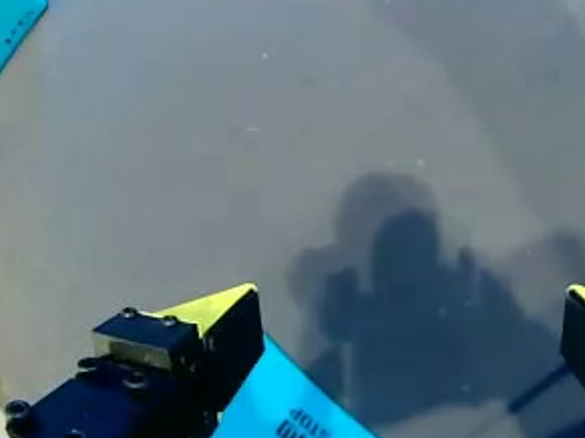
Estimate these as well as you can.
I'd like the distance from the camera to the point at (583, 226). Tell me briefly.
About 9.8 inches.
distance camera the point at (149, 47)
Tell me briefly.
The point at (149, 47) sits about 14.0 inches away.
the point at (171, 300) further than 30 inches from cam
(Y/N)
N
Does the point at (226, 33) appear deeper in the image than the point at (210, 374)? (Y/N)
Y
